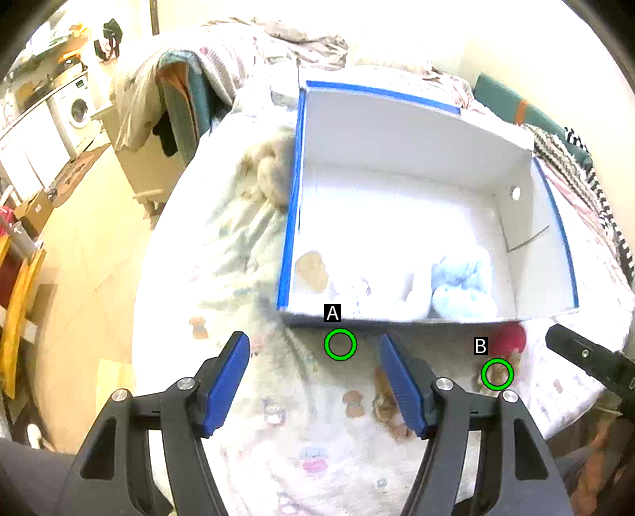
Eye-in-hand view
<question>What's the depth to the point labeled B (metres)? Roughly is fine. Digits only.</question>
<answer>0.21</answer>
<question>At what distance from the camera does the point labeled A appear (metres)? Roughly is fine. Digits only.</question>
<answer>0.24</answer>
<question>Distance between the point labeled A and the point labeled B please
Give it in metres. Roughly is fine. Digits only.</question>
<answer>0.19</answer>
